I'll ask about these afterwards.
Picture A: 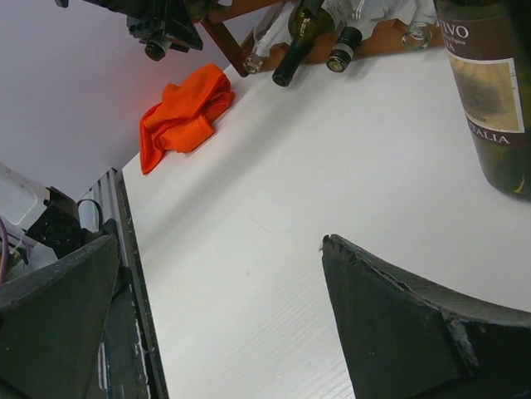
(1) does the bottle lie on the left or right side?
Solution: Right
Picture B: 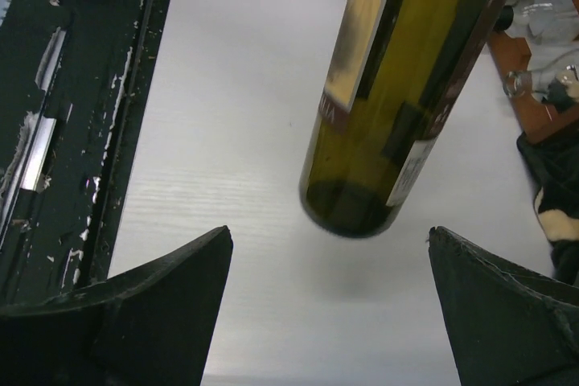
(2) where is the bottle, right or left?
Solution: Right
